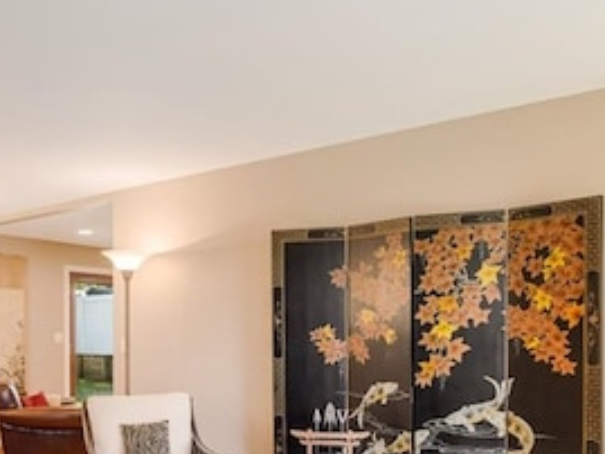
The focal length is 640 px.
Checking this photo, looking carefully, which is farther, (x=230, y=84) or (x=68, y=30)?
(x=230, y=84)

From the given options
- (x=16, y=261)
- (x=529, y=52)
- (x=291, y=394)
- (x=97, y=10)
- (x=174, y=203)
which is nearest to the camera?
(x=97, y=10)

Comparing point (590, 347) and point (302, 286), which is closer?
point (590, 347)

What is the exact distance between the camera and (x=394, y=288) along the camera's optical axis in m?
3.76

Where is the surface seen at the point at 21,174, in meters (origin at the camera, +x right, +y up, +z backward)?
(-2.05, 0.39, -4.46)

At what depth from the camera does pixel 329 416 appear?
381 centimetres

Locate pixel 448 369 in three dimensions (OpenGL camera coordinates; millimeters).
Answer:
(749, -777, -3537)

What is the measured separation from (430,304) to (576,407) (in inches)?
33.3

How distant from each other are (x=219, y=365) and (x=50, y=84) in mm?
2311

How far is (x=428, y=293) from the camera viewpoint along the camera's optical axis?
3.65m

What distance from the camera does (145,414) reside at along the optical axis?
389cm

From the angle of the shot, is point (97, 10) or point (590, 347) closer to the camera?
point (97, 10)

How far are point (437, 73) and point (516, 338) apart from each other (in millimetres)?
1357

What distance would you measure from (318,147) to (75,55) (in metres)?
1.90

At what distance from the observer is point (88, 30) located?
2451 millimetres

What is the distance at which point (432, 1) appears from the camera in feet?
8.19

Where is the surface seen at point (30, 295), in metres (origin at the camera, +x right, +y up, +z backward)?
(-3.26, -0.81, -7.20)

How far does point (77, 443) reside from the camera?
18.0 ft

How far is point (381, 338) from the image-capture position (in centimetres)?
377

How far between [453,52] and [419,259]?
1.17 metres

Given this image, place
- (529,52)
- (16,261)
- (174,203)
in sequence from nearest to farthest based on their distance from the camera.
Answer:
1. (529,52)
2. (174,203)
3. (16,261)

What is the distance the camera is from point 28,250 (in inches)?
286

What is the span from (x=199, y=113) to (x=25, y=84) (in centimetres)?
92
